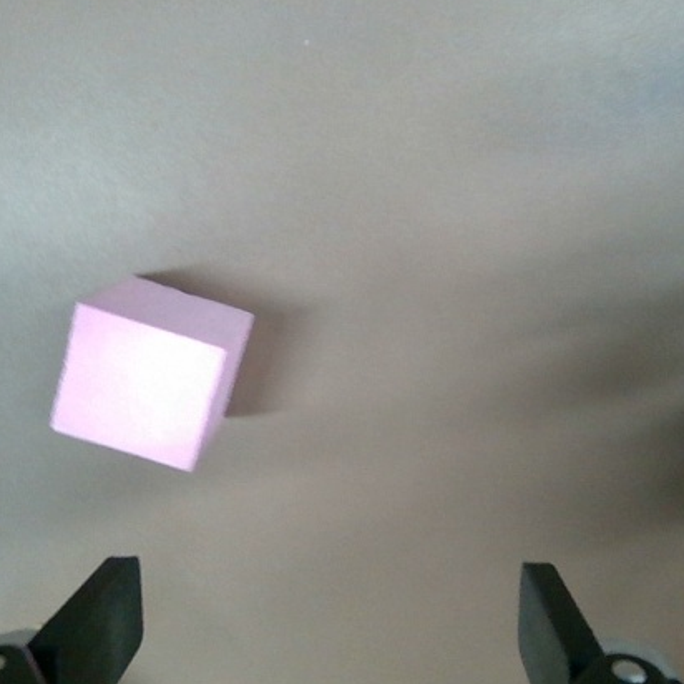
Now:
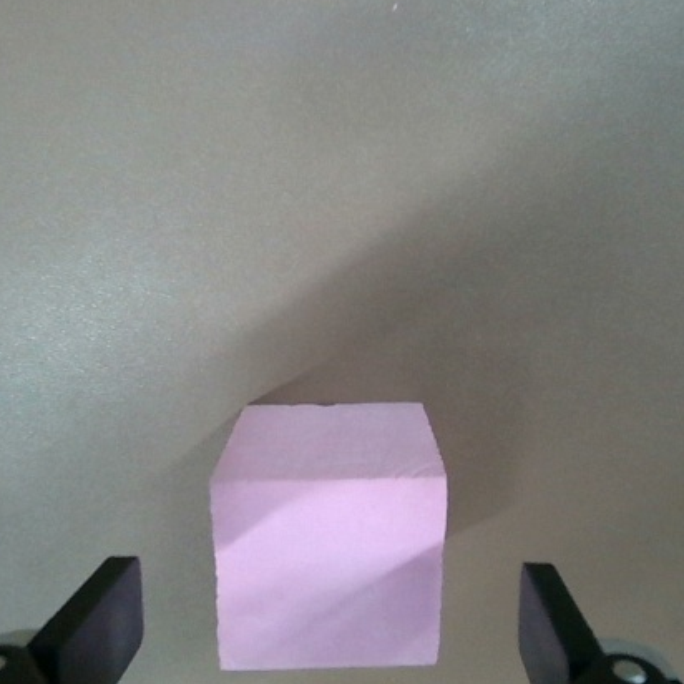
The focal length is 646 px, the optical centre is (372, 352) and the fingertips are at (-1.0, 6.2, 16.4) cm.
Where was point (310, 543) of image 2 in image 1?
[129, 364]
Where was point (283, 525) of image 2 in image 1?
[116, 346]
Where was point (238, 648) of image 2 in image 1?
[64, 416]
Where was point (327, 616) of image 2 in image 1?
[127, 415]
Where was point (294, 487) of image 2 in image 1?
[131, 324]
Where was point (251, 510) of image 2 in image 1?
[99, 330]
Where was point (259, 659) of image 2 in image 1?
[76, 429]
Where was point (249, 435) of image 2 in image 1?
[122, 291]
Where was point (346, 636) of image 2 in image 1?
[135, 432]
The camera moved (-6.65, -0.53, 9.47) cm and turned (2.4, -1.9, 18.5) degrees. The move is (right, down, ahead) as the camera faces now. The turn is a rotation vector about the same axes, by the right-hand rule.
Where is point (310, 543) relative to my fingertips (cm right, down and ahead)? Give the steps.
Match in image 1: (129, 364)
Lens distortion: small
Corrected for the turn = (129, 364) rotated by (-2.4, 1.9, -18.5) degrees = (172, 463)
Shift in x = 172 - 310 = -138 px
Pixels from centre = 172 - 372 = -200 px
Depth = (focal length * move right - pixels from centre * move ahead) / shift = (646 * (-6.65) - (-200) * 9.47) / (-138) = (-4295.9 - (-1894)) / (-138) = -2401.9 / (-138) = 17.4 cm
Right of the camera = (x - centre x) * depth / focal length = (310 - 372) * 17.4 / 646 = -1.7 cm
Down from the camera = (y - centre y) * depth / focal length = (543 - 352) * 17.4 / 646 = 5.1 cm
From the fingertips = (right, down, depth) - fingertips = (-1.7, 5.1, 17.4) - (-1.0, 6.2, 16.4) = (-0.7, -1.1, 1.0) cm
Is that point where the fingertips would close? maybe
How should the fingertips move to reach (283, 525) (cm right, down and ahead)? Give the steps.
Match in image 1: (116, 346)
Lens distortion: small
Corrected for the turn = (116, 346) rotated by (-2.4, 1.9, -18.5) degrees = (155, 450)
Shift in x = 155 - 283 = -128 px
Pixels from centre = 155 - 372 = -217 px
Depth = (focal length * move right - pixels from centre * move ahead) / shift = (646 * (-6.65) - (-217) * 9.47) / (-128) = (-4295.9 - (-2054.99)) / (-128) = -2240.91 / (-128) = 17.5 cm
Right of the camera = (x - centre x) * depth / focal length = (283 - 372) * 17.5 / 646 = -2.4 cm
Down from the camera = (y - centre y) * depth / focal length = (525 - 352) * 17.5 / 646 = 4.7 cm
From the fingertips = (right, down, depth) - fingertips = (-2.4, 4.7, 17.5) - (-1.0, 6.2, 16.4) = (-1.4, -1.5, 1.1) cm
Is that point where the fingertips would close? maybe
